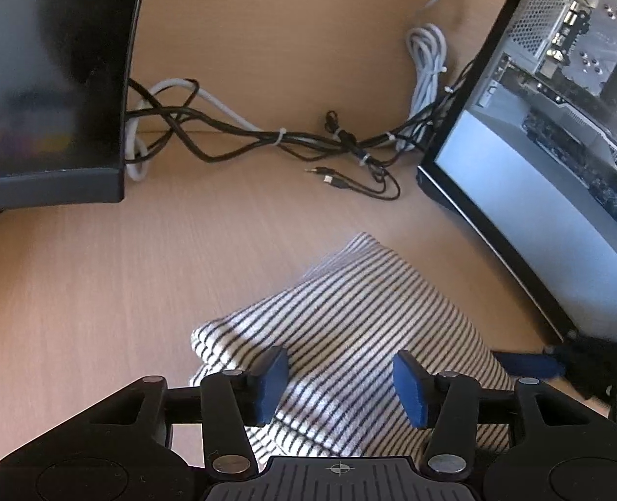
| viewer distance to the open computer case at (596, 108) | 250 mm. |
| the light wooden desk at (93, 299) distance from lens | 211 mm. |
| measured depth of the wooden wall at (289, 19) | 332 mm. |
| distance from camera to pixel (411, 185) | 461 mm. |
| real distance the wooden wall at (289, 19) to the light wooden desk at (93, 299) | 324 mm. |
| more distant of pixel (186, 413) / pixel (466, 297) | Pixel (466, 297). |
| depth to pixel (110, 362) | 183 mm. |
| relative depth pixel (192, 256) wrt pixel (541, 440) | 208 mm. |
